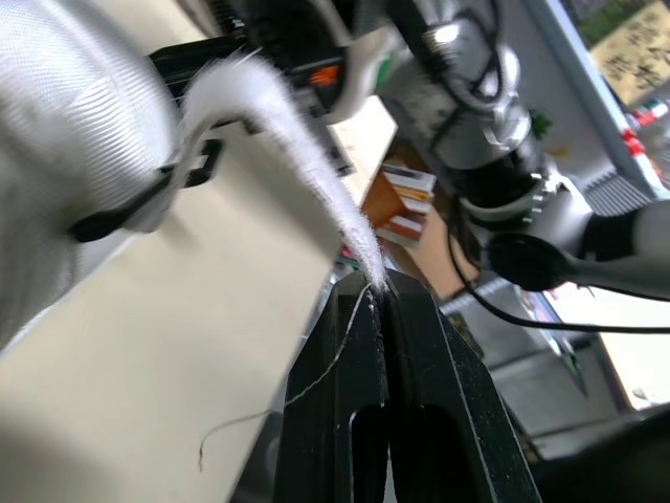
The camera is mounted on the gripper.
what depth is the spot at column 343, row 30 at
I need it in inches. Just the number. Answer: 5.9
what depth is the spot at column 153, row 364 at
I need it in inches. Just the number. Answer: 5.5
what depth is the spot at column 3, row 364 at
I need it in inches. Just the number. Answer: 4.1
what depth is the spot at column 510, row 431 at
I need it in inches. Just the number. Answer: 2.3
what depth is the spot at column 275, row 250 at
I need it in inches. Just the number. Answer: 9.0
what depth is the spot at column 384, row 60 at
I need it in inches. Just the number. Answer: 7.2
